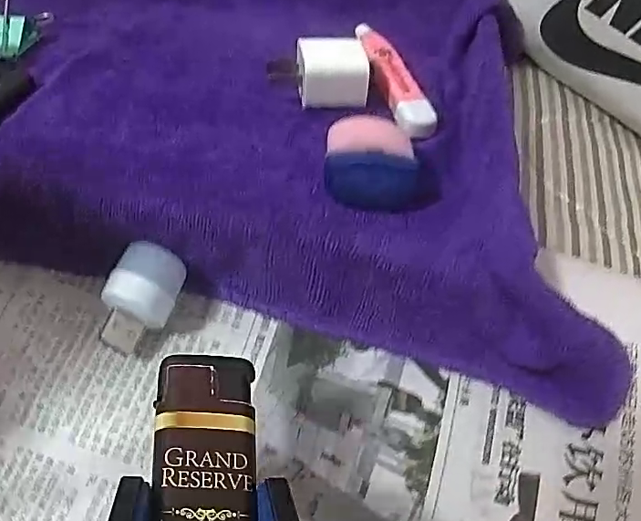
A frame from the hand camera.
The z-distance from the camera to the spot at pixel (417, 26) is 28.6cm.
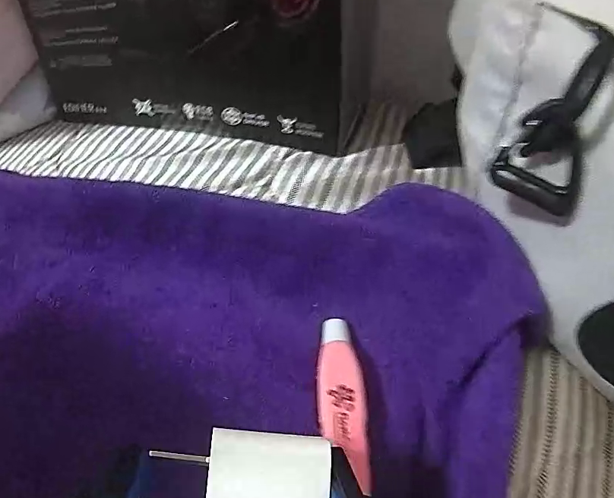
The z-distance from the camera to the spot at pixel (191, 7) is 22.5cm.
